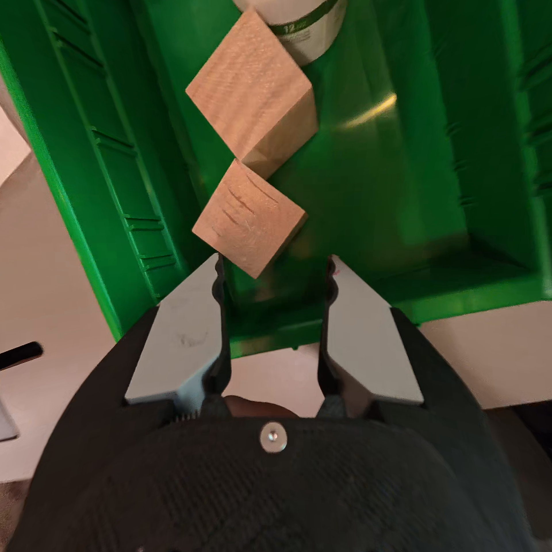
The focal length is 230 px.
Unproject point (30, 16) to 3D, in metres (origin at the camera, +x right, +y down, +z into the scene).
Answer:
(-0.113, -0.119, 0.106)

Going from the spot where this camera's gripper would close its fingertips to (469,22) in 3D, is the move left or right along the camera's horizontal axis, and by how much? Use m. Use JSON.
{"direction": "right", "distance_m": 0.097}

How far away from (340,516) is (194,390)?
0.143 feet

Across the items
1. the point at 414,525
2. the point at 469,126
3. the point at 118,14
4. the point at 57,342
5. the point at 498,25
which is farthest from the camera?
the point at 57,342

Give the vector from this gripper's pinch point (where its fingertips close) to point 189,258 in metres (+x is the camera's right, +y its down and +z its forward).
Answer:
(-0.061, 0.002, 0.013)

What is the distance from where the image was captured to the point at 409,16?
142mm

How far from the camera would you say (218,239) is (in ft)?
0.456

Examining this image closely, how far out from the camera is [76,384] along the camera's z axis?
0.888ft

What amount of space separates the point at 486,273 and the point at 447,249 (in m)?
0.036

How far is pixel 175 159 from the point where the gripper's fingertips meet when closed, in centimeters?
10.9

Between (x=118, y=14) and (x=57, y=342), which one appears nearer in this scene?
(x=118, y=14)

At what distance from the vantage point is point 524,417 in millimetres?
317

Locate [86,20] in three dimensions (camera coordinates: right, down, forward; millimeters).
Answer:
(-108, -146, 132)

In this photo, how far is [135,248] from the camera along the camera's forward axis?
0.418ft

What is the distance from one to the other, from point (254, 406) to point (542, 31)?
205mm

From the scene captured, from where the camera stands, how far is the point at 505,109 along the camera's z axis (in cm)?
11.1

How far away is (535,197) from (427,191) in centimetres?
5.7

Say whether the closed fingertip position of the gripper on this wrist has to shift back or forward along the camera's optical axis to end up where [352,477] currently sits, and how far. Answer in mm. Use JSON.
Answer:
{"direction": "back", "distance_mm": 109}

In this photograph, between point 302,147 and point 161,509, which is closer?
point 161,509

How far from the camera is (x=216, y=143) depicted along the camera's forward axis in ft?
0.591

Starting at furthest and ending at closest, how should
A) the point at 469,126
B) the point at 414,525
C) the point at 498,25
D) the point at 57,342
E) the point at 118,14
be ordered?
the point at 57,342 > the point at 118,14 > the point at 469,126 > the point at 498,25 > the point at 414,525

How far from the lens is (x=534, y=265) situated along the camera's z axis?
119mm

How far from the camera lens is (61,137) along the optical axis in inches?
4.17

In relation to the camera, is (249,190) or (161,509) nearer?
(161,509)

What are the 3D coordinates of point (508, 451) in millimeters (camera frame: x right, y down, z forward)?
(322, 244, 321)

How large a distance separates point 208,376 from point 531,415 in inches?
18.49
